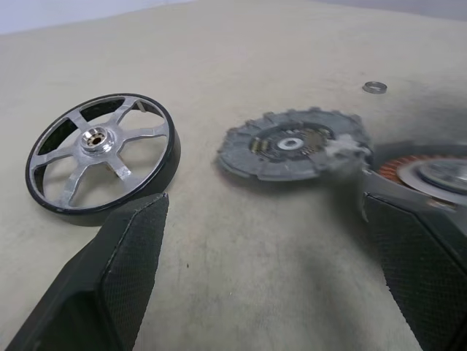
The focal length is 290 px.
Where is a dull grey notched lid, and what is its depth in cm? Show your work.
Location: (290, 145)
Endpoints: (218, 154), (367, 135)
Apparent size = √((367 − 218)² + (154 − 135)²) = 150 px
True size ≈ 8.3 cm
Depth = focal length × true size ÷ apparent size = 290 × 8.3 ÷ 150 = 16.0 cm
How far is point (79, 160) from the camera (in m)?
0.144
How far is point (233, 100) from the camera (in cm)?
23.6
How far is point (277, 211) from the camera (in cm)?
14.4
